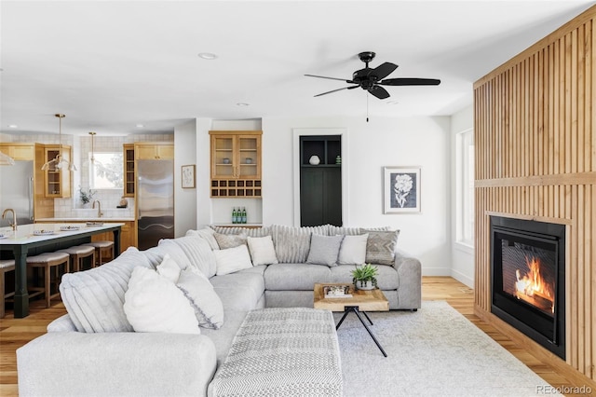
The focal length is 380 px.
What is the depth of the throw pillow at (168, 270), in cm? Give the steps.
Endpoints: (156, 266), (177, 281)
True size ≈ 18.5 cm
Size in pixels = sqrt((177 - 156)^2 + (281 - 266)^2) = 26 px
Depth = focal length * true size / size in pixels = 380 * 18.5 / 26 = 270.4 cm
